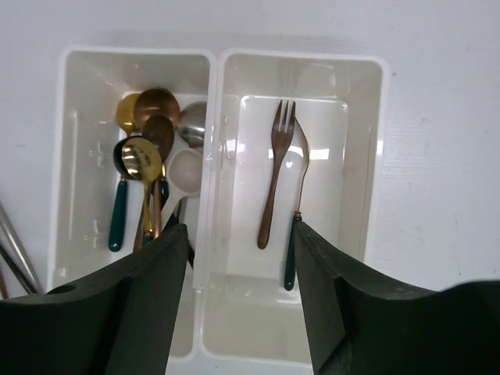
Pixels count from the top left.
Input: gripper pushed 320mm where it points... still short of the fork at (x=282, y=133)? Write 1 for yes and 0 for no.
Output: 0
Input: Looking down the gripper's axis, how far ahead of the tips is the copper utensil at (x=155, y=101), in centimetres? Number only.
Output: 19.9
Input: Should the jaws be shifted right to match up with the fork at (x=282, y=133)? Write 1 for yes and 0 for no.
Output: 1
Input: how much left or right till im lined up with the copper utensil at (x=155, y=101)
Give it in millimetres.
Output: left: 95
